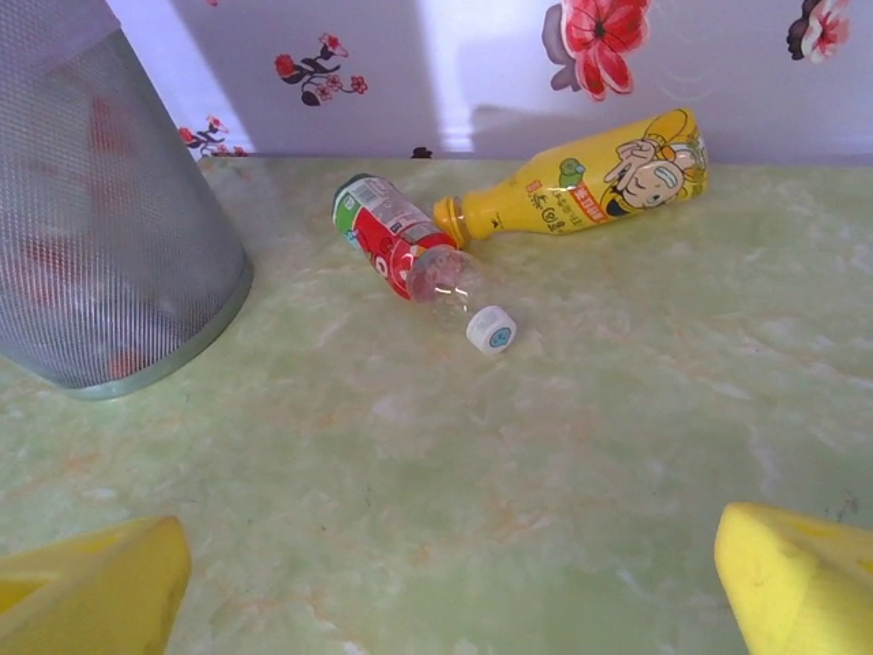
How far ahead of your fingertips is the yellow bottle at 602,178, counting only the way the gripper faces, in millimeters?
approximately 330 mm
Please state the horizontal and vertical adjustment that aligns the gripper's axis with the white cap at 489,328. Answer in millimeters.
right 30 mm and down 74 mm
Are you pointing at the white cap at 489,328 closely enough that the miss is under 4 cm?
no
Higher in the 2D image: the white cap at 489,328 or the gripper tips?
the white cap at 489,328
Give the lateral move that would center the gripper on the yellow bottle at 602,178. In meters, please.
right 0.117 m
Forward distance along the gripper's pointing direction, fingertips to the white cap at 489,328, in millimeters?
approximately 248 mm
